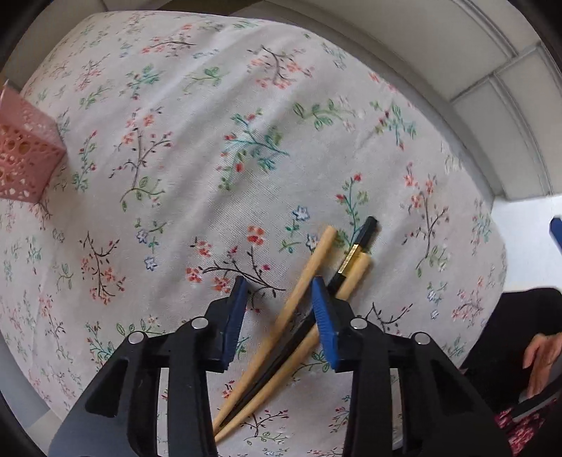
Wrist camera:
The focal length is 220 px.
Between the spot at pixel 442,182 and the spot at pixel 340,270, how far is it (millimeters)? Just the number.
115
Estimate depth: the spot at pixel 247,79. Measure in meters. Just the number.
0.127
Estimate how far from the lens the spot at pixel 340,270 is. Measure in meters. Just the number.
0.125
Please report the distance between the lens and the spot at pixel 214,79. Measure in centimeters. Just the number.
12.6
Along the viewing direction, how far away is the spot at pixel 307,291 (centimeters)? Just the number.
12.6
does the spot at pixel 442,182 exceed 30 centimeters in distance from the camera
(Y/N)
N
